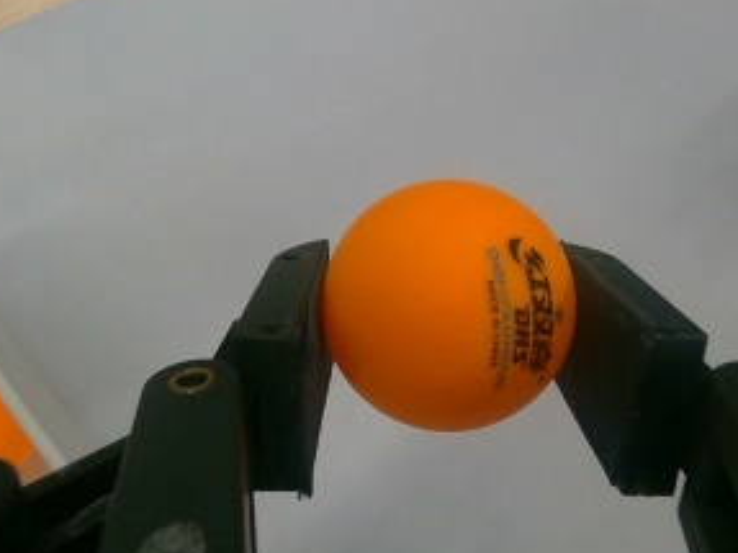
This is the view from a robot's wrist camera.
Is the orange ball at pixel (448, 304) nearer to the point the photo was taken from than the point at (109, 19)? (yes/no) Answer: yes
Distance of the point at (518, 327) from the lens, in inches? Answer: Roughly 3.2 in.
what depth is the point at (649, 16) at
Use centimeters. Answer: About 38.1 cm.
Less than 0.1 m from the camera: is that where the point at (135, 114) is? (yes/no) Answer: no
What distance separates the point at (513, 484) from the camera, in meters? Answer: Close to 0.237 m.
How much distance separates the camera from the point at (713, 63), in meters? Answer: 0.374 m or so.
